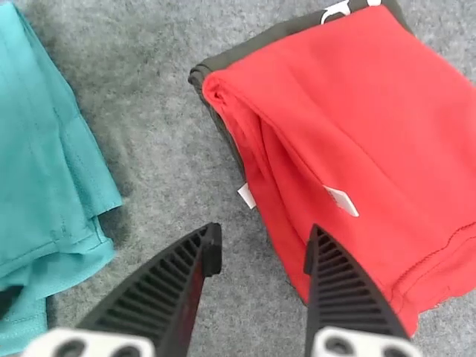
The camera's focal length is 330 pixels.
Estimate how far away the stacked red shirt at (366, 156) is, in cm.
19.8
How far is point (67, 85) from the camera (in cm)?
20.2
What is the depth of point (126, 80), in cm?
21.6
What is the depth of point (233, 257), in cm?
21.4
